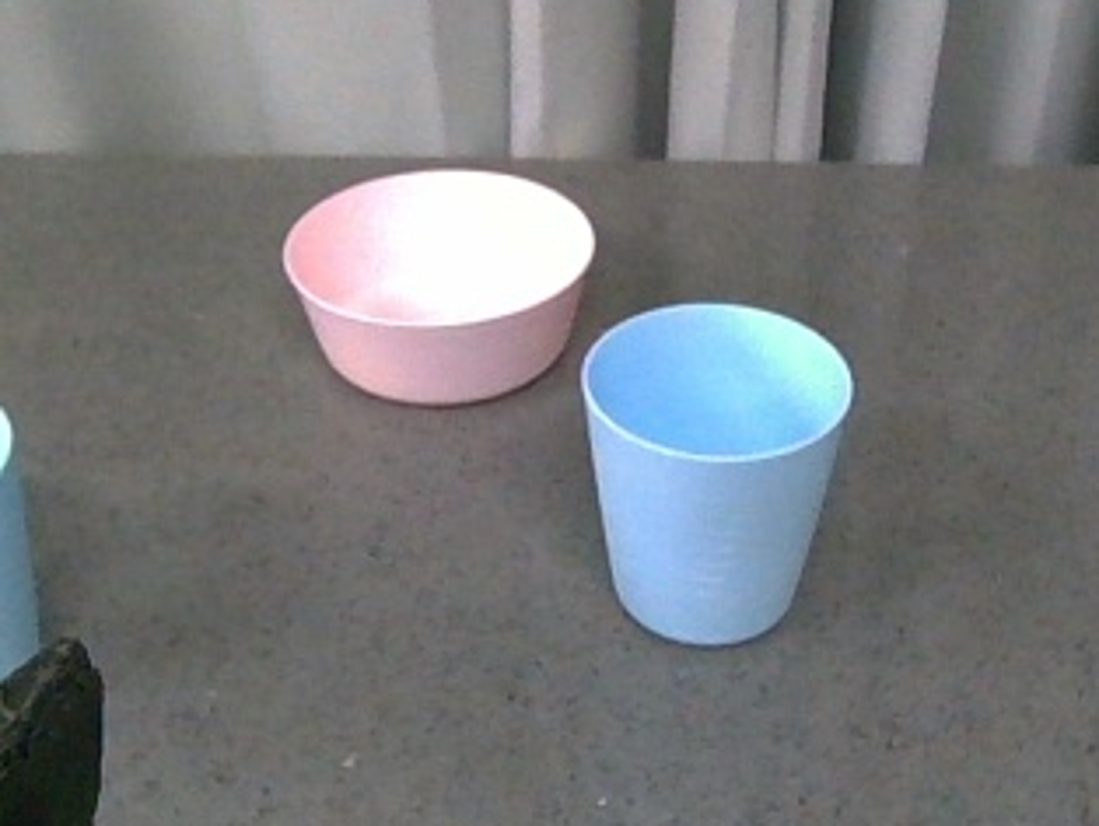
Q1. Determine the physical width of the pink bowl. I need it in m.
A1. The pink bowl: about 0.111 m.

